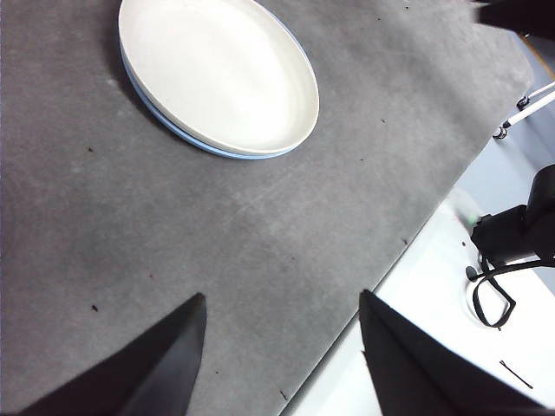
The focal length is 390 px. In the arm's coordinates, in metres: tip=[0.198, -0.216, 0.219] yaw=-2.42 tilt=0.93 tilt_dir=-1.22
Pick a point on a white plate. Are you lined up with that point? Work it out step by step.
White plate: pixel (217, 74)
Spot straight below the gripper: (164, 369)
Error right in the picture ≈ 0.012 m
Error up in the picture ≈ 0.274 m
Picture right, in the arm's axes = (cos(yaw), sin(yaw)) = (cos(-2.42), sin(-2.42)) = (-0.751, -0.661)
Picture up, in the arm's axes = (-sin(yaw), cos(yaw)) = (0.661, -0.751)
Move = error right × picture right + error up × picture up = 0.012 × (-0.751, -0.661) + 0.274 × (0.661, -0.751) = (0.172, -0.214) m
New position = tip + move = (0.198, -0.216) + (0.172, -0.214) = (0.370, -0.430) m
Length of the move = √(0.172² + (-0.214)²) = 0.275 m
Lined up (within 0.02 m)? 0.275 ≥ 0.02, so no
